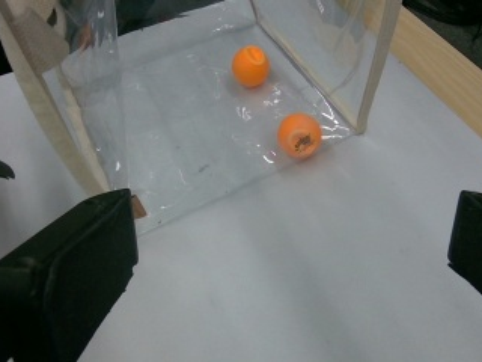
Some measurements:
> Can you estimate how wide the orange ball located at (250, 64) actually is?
3.9 centimeters
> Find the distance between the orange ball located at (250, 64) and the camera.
34.3 centimeters
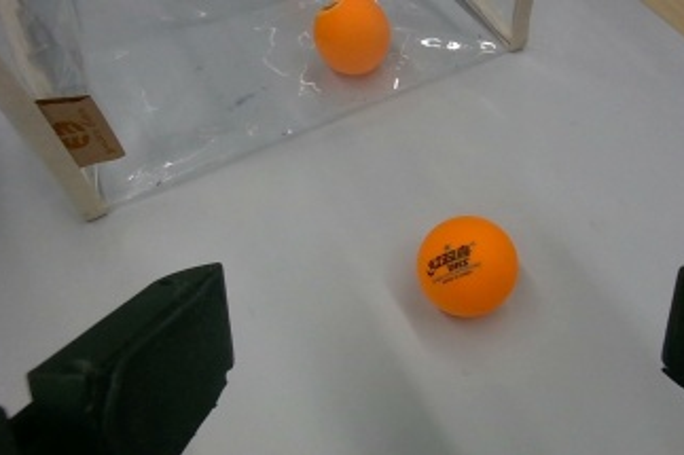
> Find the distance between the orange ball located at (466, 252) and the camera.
16.6 centimeters
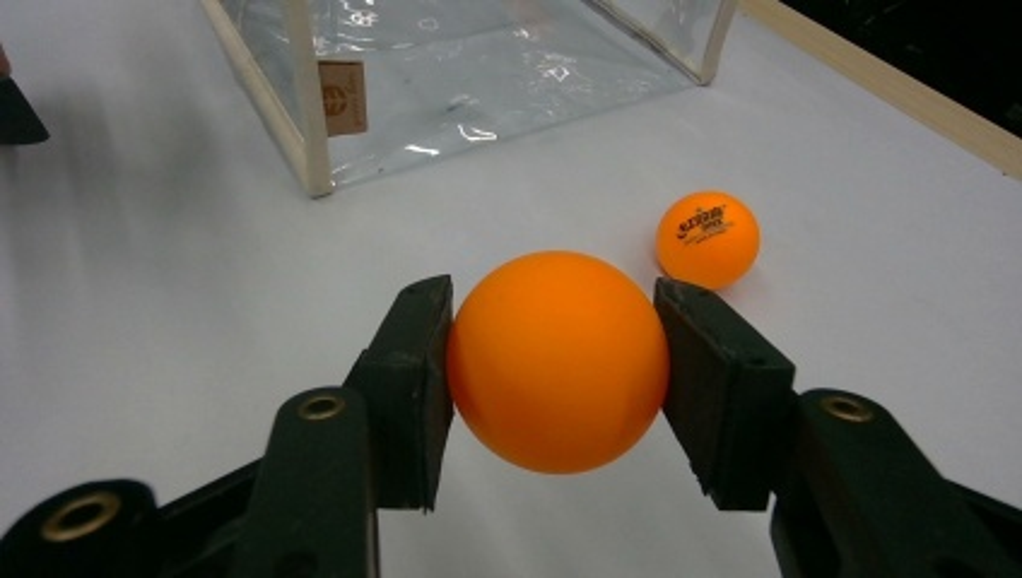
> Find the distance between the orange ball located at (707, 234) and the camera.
19.6 centimeters
